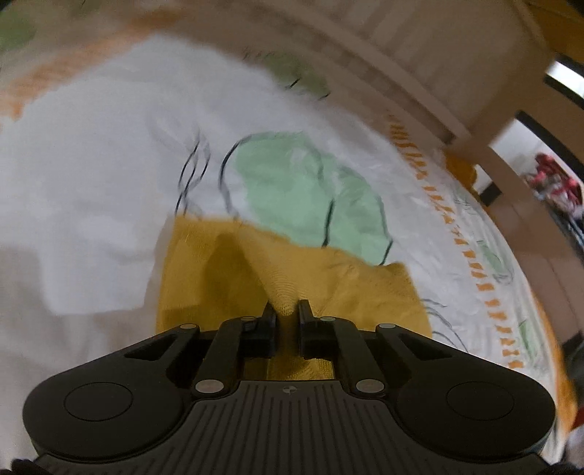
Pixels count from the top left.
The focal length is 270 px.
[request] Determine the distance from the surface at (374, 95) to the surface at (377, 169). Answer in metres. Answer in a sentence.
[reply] The distance separating the surface at (374, 95) and the surface at (377, 169) is roughly 0.567 metres.
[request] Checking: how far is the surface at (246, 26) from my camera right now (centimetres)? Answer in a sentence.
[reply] The camera is separated from the surface at (246, 26) by 65.6 centimetres.
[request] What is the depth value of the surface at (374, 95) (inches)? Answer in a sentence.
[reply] The distance between the lens and the surface at (374, 95) is 34.1 inches.
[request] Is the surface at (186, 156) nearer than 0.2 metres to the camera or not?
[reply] no
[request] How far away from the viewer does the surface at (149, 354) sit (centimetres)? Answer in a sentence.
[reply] The distance between the lens and the surface at (149, 354) is 7.7 centimetres.
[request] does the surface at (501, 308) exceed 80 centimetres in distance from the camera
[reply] no
